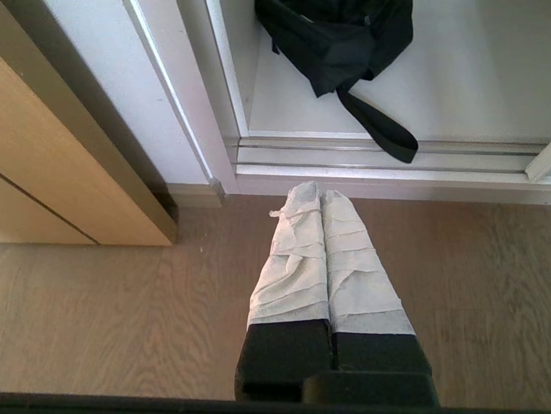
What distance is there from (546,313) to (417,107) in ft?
1.518

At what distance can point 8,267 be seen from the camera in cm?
75.7

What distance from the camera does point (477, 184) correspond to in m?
0.729

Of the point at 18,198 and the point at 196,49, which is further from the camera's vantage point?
the point at 18,198

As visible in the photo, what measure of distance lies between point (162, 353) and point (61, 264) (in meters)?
0.281

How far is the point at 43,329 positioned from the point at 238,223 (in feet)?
1.372

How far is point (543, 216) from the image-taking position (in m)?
0.751

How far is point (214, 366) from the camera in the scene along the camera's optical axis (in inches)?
25.81

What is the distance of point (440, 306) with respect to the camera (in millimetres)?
680

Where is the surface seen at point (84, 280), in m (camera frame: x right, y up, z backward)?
(-0.375, -0.144, -0.730)

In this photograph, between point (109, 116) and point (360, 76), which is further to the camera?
point (360, 76)

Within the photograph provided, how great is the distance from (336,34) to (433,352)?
0.616 m

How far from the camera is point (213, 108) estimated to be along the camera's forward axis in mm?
579

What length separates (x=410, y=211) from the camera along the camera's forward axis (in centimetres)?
77.2

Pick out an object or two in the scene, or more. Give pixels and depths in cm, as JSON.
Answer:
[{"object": "floor track", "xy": [458, 154], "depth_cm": 72.8}, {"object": "wood floor", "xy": [85, 322], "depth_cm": 69.9}]

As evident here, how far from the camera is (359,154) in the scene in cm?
73.8

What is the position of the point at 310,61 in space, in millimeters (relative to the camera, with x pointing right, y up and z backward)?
(72, 295, -757)

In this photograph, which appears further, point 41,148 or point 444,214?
point 444,214
